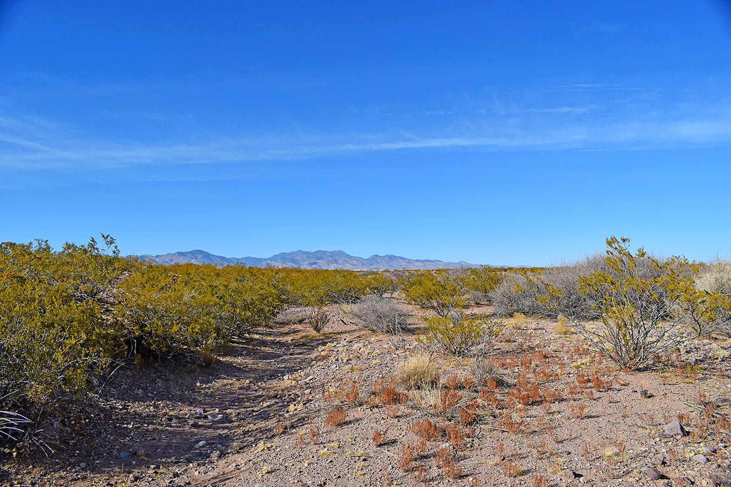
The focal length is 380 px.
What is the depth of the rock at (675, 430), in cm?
446.5
